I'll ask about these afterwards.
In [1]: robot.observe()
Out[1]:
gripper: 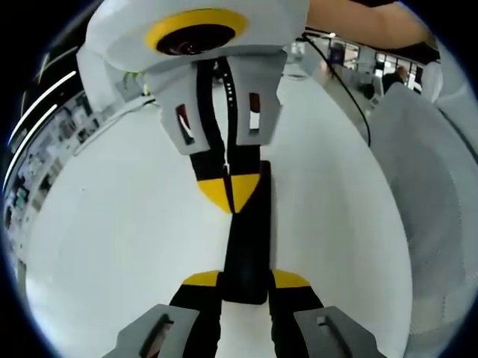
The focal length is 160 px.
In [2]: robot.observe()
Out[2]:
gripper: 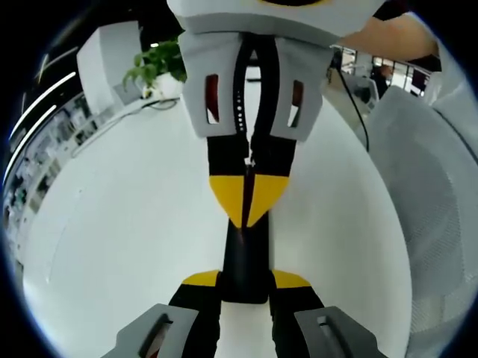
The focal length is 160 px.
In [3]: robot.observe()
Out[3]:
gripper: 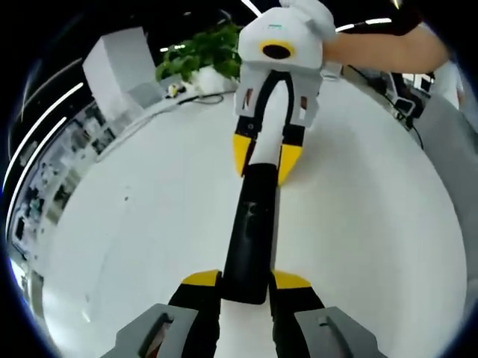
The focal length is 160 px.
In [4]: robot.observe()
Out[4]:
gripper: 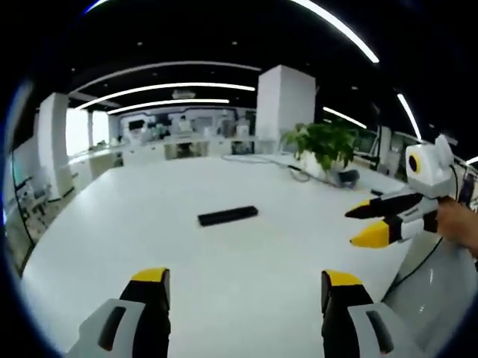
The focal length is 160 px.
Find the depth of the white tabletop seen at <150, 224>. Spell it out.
thirty-three centimetres
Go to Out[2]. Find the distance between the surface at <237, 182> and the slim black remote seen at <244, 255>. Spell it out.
seven centimetres
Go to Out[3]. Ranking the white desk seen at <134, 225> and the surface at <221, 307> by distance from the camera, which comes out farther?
the white desk seen at <134, 225>
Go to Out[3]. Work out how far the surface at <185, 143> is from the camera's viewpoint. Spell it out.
thirty-one centimetres
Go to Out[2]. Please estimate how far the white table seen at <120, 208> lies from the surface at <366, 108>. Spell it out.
three hundred thirty-five centimetres
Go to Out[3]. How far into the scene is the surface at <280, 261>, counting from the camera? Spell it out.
thirteen centimetres
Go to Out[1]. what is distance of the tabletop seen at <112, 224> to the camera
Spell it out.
seventeen centimetres
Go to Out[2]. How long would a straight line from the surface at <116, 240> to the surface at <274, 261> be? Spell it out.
twenty centimetres
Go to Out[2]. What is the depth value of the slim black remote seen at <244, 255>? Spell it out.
thirteen centimetres
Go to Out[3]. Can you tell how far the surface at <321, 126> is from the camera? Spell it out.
twenty-six centimetres
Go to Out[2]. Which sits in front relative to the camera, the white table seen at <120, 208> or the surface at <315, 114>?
the surface at <315, 114>
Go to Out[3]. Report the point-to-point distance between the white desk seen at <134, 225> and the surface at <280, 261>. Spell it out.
twenty-one centimetres
